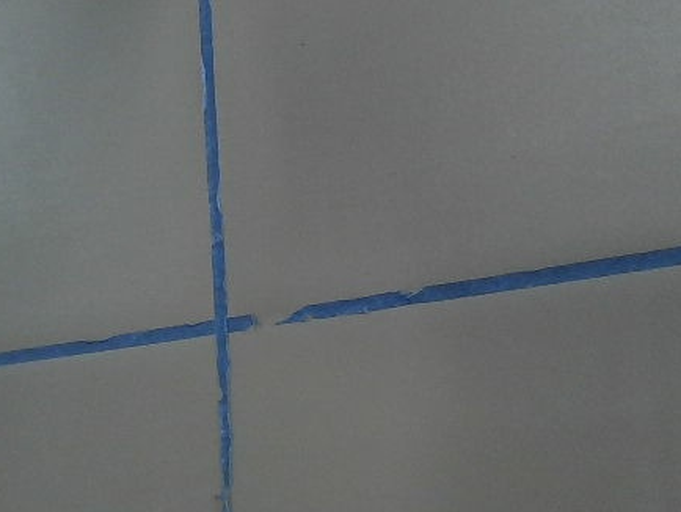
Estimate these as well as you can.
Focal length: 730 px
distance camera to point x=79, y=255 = 53.4 centimeters.
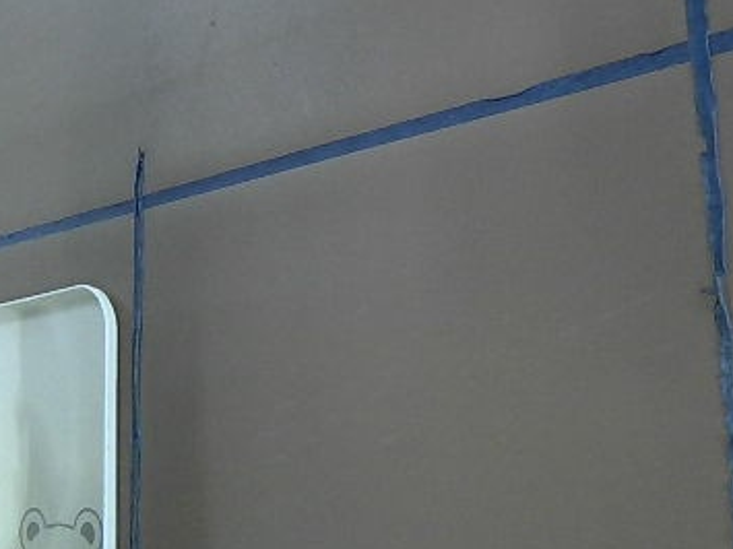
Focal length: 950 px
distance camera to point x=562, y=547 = 43.8 centimeters.
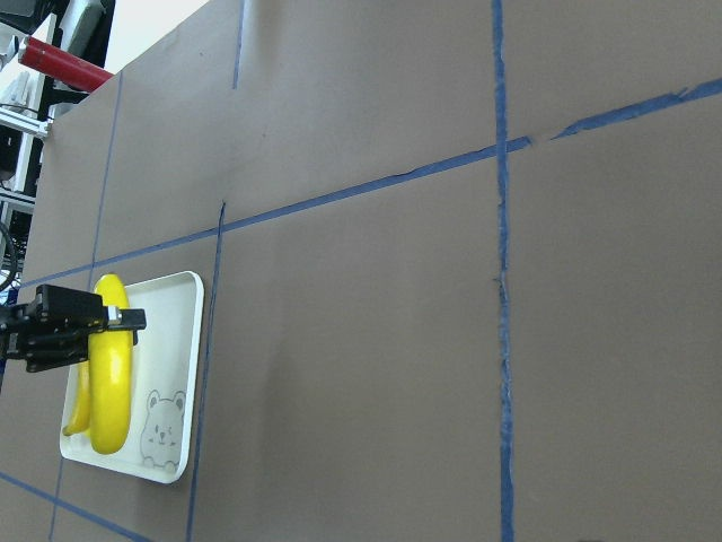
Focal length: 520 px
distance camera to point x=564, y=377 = 36.1 centimeters.
